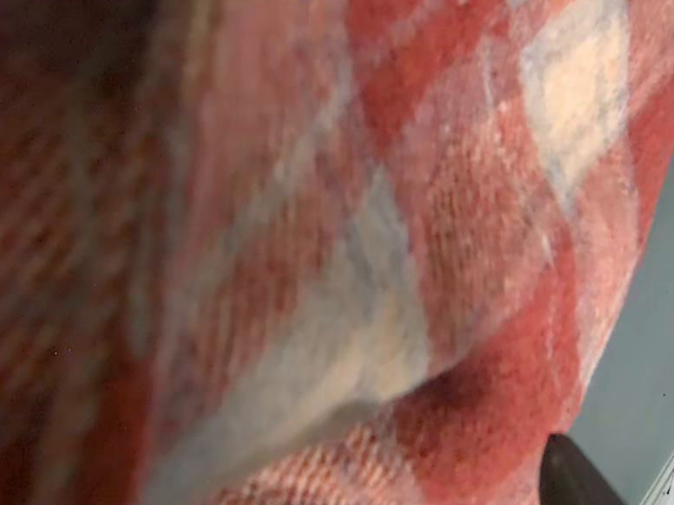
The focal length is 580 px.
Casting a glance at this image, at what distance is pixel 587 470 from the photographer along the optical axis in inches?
3.51

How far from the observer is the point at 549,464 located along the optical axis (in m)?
0.096

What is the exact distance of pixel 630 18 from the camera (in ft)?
0.395

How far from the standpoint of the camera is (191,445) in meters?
0.091

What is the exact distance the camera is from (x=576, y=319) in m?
0.152

